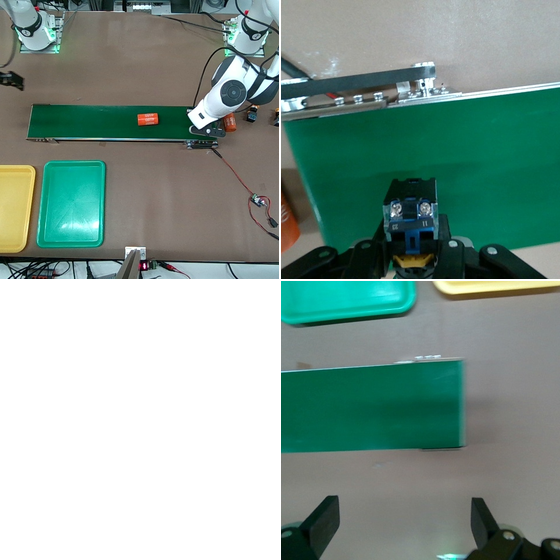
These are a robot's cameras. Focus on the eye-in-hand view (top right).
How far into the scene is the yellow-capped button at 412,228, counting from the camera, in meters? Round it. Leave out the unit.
0.12
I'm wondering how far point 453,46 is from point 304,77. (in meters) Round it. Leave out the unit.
0.14
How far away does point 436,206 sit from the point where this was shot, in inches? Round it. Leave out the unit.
5
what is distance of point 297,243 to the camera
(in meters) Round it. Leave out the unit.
0.28
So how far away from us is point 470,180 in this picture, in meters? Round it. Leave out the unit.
0.18
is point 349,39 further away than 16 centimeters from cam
Yes
